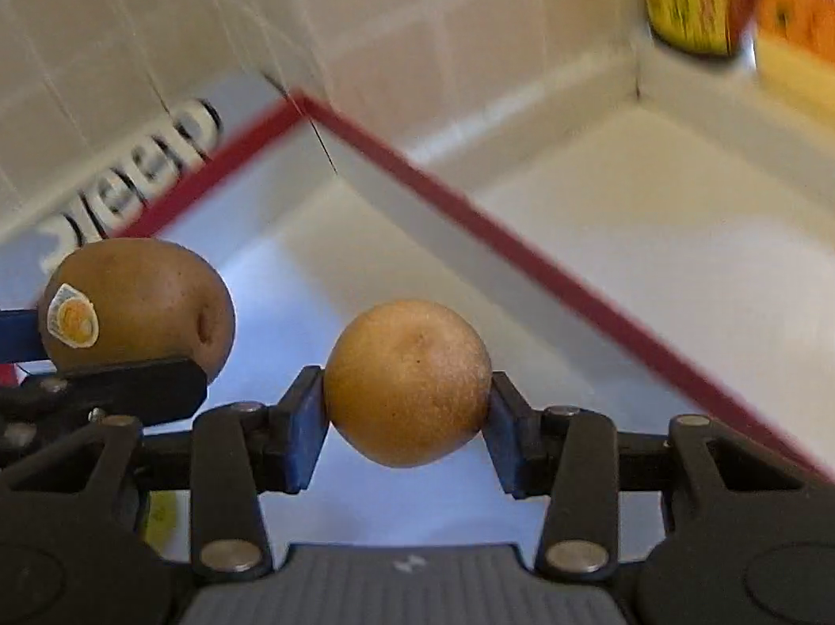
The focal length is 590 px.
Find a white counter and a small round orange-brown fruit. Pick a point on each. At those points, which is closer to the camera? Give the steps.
White counter: at (761, 274), depth ≈ 30.4 cm
Small round orange-brown fruit: at (409, 381), depth ≈ 11.9 cm
Depths: 11.9 < 30.4
Closer to the camera: small round orange-brown fruit
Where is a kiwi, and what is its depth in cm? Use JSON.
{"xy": [139, 302], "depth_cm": 15.9}
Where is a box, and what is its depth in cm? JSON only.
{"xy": [484, 235], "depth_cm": 23.0}
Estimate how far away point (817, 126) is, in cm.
31.7
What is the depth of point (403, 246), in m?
0.308
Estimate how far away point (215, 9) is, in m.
0.435
